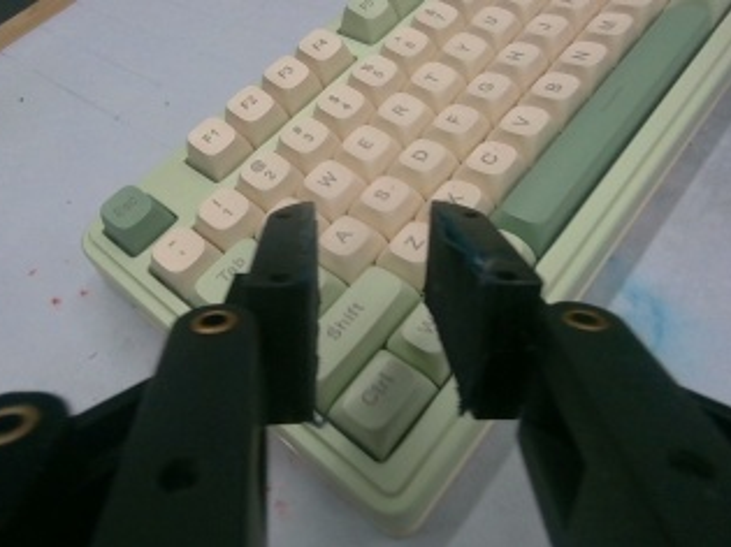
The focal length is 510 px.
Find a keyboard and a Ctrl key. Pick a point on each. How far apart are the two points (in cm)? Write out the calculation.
Keyboard: pixel (514, 110), depth ≈ 16.3 cm
Ctrl key: pixel (135, 216), depth ≈ 16.0 cm
Offset across the image ≈ 12.6 cm
Depth offset = 16.3 - 16.0 = 0.3 cm
Total distance = √(offset across the image² + depth offset²) = √(12.6² + 0.3²) = 12.6 cm
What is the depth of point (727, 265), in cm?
14.9
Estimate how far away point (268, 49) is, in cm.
26.8
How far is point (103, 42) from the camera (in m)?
0.313
